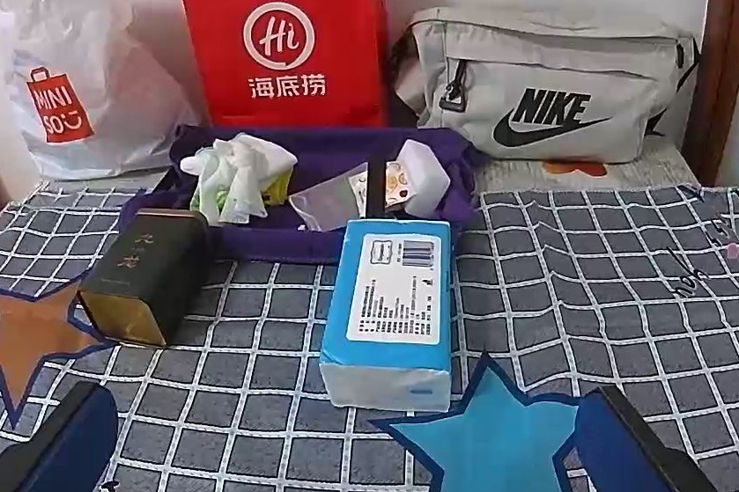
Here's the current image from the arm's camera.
**How wide is the blue box where the fingers would close on it? No need to be exact.**
9 cm.

**Report the point-to-point distance between the grey Nike bag @ <528, 84> and the blue star @ <494, 454>. No need to be exact.**
42 cm.

**What's the camera's distance to the purple cloth @ <328, 152>? No need to be exact.**
67 cm.

